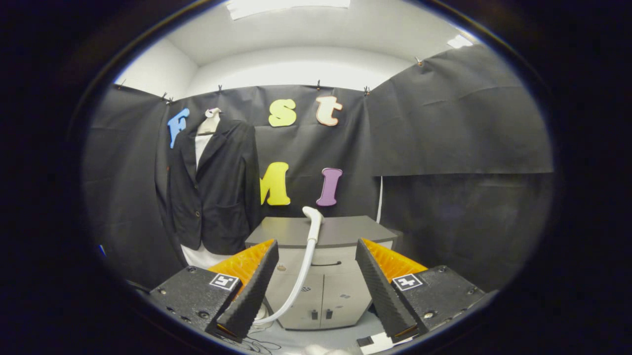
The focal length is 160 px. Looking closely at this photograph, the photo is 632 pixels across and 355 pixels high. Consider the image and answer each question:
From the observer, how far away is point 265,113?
101.2 cm

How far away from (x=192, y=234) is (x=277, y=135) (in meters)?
0.86

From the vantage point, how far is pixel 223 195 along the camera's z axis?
59.7 cm

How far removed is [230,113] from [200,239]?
97.3cm

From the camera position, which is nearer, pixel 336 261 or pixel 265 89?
pixel 336 261

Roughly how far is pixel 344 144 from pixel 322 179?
318 mm

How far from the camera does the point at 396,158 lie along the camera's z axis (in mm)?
921

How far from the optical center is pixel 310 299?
0.55m

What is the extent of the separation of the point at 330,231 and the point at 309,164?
0.58 metres

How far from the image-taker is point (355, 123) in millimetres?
1098

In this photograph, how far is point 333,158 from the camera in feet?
3.56

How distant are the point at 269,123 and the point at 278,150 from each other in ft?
0.79

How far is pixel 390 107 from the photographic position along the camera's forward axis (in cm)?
89.1

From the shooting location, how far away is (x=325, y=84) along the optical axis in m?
1.06

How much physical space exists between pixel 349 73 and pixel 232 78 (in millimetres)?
1014

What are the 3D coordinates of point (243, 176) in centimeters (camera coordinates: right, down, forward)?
(-33.1, -3.6, 64.4)

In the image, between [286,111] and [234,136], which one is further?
[286,111]

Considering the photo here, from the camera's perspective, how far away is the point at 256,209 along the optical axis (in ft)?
2.28

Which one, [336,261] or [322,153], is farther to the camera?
[322,153]

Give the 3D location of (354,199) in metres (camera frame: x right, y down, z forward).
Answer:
(0.240, 0.130, 1.122)

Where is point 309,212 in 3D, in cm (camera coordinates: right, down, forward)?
(-4.7, 14.6, 71.4)
